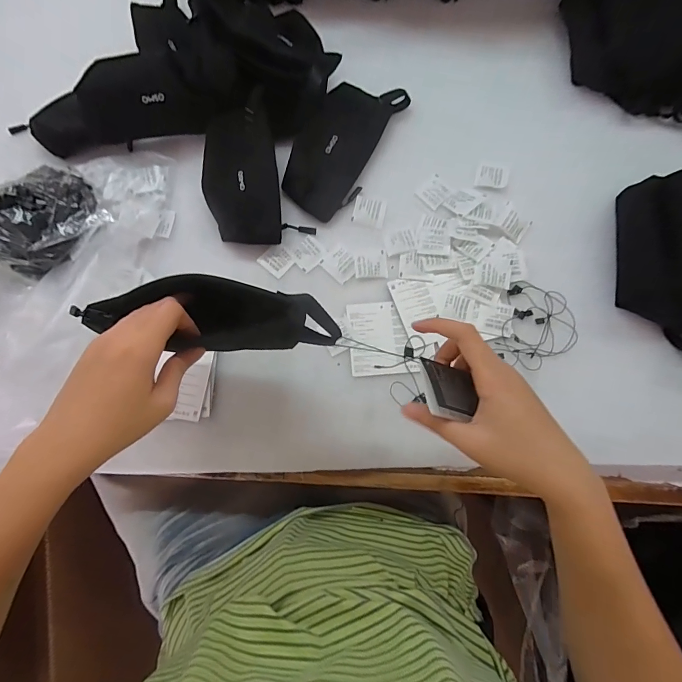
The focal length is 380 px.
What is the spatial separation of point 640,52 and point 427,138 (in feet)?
0.924

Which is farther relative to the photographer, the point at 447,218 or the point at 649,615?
the point at 447,218

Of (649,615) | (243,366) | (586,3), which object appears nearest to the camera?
(649,615)

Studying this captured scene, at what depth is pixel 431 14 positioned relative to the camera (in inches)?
22.63

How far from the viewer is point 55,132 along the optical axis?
51.2cm

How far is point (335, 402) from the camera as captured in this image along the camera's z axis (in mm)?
449

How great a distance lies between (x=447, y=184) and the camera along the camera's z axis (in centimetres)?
50.1

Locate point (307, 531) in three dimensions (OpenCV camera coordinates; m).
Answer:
(-0.035, 0.203, 0.404)

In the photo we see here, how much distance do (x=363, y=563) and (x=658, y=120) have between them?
26.37 inches

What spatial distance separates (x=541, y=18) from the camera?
1.816 feet

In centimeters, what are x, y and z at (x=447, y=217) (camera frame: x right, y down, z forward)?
(13.6, -15.9, 48.8)

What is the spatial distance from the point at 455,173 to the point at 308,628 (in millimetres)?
527

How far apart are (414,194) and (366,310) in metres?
0.174

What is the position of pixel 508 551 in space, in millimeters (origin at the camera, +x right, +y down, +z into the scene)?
(245, 308, 562)

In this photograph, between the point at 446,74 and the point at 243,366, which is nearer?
the point at 243,366

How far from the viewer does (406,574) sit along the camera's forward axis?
362 millimetres

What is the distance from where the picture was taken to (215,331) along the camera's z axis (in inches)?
12.42

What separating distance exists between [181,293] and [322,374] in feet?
0.632

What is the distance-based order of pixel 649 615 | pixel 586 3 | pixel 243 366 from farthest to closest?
pixel 586 3 > pixel 243 366 > pixel 649 615

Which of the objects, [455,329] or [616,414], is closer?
[455,329]

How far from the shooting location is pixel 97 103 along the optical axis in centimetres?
46.2

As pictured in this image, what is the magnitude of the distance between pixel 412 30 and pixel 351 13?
0.097 meters

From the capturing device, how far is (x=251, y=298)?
308 mm
